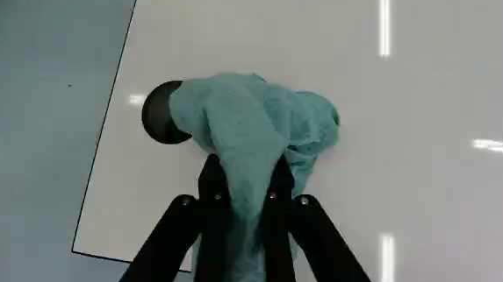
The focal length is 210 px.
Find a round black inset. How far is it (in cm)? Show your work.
Position in the image: (161, 114)
Endpoints: (159, 85), (168, 144)
Apparent size = √((168 − 159)² + (144 − 85)²) = 60 px
True size ≈ 8.2 cm
Distance = focal length × true size ÷ apparent size = 210 × 8.2 ÷ 60 = 28.7 cm
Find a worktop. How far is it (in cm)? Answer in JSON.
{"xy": [305, 7], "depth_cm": 31.2}
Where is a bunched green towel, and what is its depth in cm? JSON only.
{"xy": [257, 108], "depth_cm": 15.1}
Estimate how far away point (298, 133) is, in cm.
18.5
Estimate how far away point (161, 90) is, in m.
0.282
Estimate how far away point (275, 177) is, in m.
0.136
